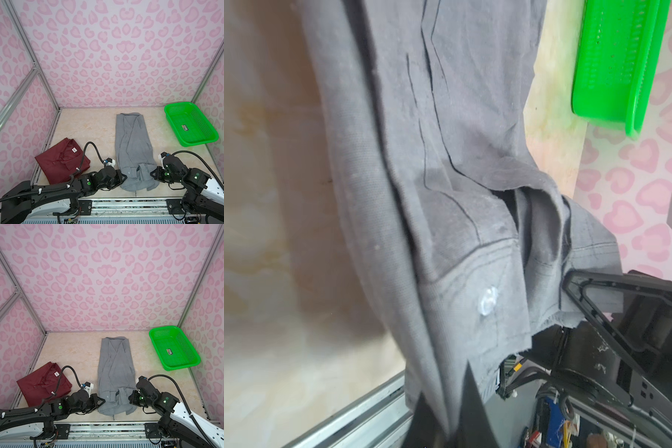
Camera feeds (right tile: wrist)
How far away does the spot at [491, 238] sit from the point where this was shot? Reply in plain English.
Along the camera's viewing axis, the spot at [491, 238] is 10.7 cm out.
which is deeper the bright green perforated basket at [614, 58] or the spot at [502, 252]
Reply in plain English.
Checking the bright green perforated basket at [614, 58] against the spot at [502, 252], the farther from the camera turns out to be the bright green perforated basket at [614, 58].
Can you measure the spot at [502, 252] to the bright green perforated basket at [614, 58]? Reply in plain English.
The 3D distance between the spot at [502, 252] and the bright green perforated basket at [614, 58] comes to 42.0 cm.
